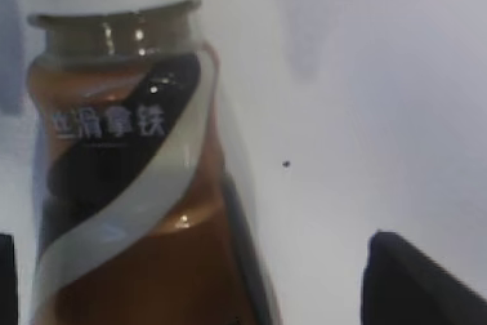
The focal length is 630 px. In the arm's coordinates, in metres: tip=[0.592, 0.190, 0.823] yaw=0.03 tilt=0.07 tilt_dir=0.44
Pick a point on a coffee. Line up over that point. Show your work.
Coffee: at (142, 250)
Going straight down, the gripper lands at: (191, 279)
Error right in the picture ≈ -0.009 m
Error up in the picture ≈ 0.006 m
Picture right, in the arm's axes = (cos(yaw), sin(yaw)) = (cos(0.03), sin(0.03)) = (1.000, 0.030)
Picture up, in the arm's axes = (-sin(yaw), cos(yaw)) = (-0.030, 1.000)
Move = error right × picture right + error up × picture up = -0.009 × (1.000, 0.030) + 0.006 × (-0.030, 1.000) = (-0.009, 0.006) m
New position = tip + move = (0.592, 0.190) + (-0.009, 0.006) = (0.583, 0.196) m
Distance to move = √((-0.009)² + 0.006²) = 0.011 m
Lined up before moving (within 0.02 m)? 0.011 < 0.02, so yes
